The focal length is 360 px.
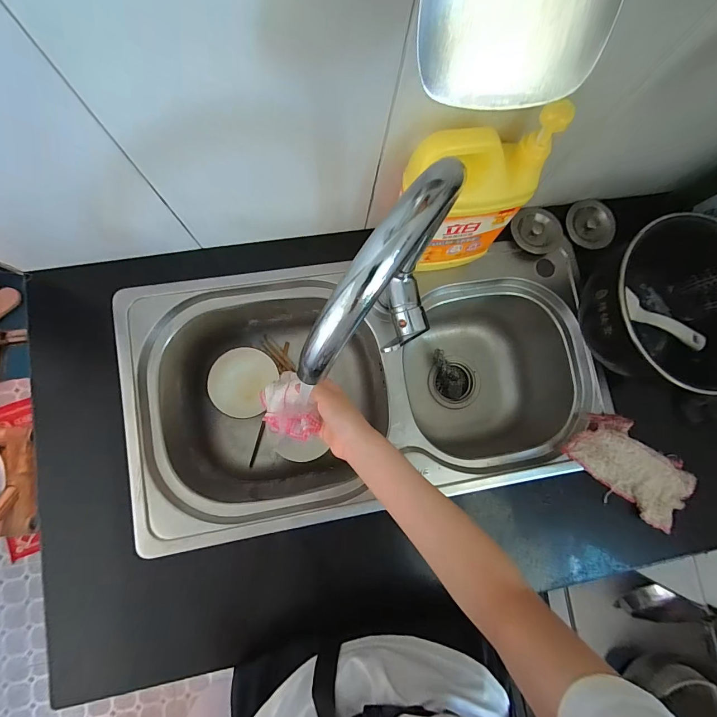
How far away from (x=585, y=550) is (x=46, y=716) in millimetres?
1609

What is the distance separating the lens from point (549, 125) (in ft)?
1.082

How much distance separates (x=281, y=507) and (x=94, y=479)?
274 millimetres

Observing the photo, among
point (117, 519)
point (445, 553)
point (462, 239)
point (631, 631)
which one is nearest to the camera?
point (445, 553)

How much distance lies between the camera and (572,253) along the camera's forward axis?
577mm

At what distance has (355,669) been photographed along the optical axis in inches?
14.03

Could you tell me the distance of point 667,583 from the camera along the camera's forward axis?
0.776 metres

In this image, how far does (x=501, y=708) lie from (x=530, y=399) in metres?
0.467

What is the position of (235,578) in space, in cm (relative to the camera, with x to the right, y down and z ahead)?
(-18.3, 32.6, 52.8)

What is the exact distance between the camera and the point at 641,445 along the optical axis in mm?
525

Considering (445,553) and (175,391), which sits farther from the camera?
(175,391)

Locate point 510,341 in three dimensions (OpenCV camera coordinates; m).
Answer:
(0.303, -0.034, 0.711)

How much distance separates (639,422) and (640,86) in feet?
1.712

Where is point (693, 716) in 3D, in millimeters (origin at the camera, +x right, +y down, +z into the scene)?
(970, 1038, 1031)

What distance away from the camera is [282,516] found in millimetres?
513

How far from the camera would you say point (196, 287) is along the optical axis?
1.769 ft

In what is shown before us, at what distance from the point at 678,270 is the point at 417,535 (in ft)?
1.868

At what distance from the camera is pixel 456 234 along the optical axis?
0.445 meters

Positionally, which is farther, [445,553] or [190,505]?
[190,505]

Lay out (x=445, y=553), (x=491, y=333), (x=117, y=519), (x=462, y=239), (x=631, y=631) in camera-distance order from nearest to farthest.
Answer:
(x=445, y=553), (x=462, y=239), (x=117, y=519), (x=491, y=333), (x=631, y=631)

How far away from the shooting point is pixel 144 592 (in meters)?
0.503

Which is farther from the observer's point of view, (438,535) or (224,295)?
(224,295)

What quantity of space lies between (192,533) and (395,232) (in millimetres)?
489
